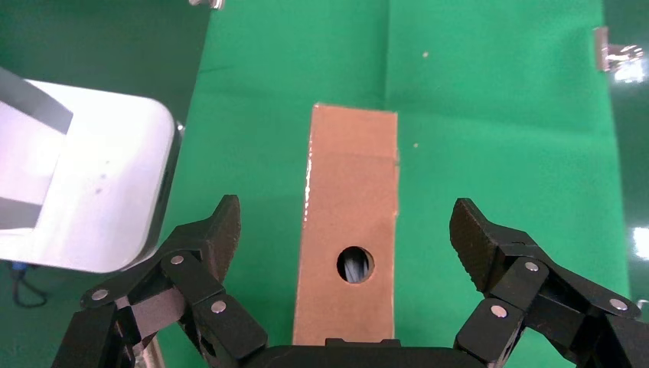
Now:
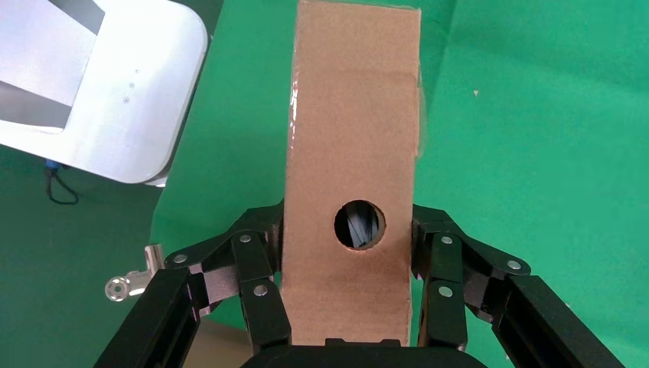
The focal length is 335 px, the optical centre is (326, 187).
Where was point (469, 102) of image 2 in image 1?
[411, 153]
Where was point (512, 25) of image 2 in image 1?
[434, 89]
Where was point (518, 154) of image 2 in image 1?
[460, 191]
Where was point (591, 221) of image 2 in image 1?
[531, 238]
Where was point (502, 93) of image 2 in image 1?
[437, 143]
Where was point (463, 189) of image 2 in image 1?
[421, 228]
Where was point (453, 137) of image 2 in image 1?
[404, 185]
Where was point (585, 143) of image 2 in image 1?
[511, 175]
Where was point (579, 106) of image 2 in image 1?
[499, 145]
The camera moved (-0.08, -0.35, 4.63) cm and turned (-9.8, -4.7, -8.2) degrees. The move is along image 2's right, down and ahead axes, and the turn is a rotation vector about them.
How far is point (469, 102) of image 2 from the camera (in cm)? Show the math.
In image 1: (411, 153)
Lens distortion: small
With the camera's turn undone = (411, 153) rotated by (9.8, 4.7, 8.2) degrees = (452, 107)
Shift in x = 452 - 469 = -17 px
Pixels from centre = 452 - 326 = 126 px
Depth = (focal length · move right - pixels from centre · move ahead) / shift = (335 · (-0.08) - 126 · 4.63) / (-17) = (-26.8 - 583.38) / (-17) = -610.18 / (-17) = 35.9 cm
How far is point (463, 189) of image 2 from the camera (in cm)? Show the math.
In image 1: (421, 228)
Lens distortion: small
With the camera's turn undone = (421, 228) rotated by (9.8, 4.7, 8.2) degrees = (447, 186)
Shift in x = 447 - 463 = -16 px
Pixels from centre = 447 - 326 = 121 px
Depth = (focal length · move right - pixels from centre · move ahead) / shift = (335 · (-0.08) - 121 · 4.63) / (-16) = (-26.8 - 560.23) / (-16) = -587.03 / (-16) = 36.7 cm
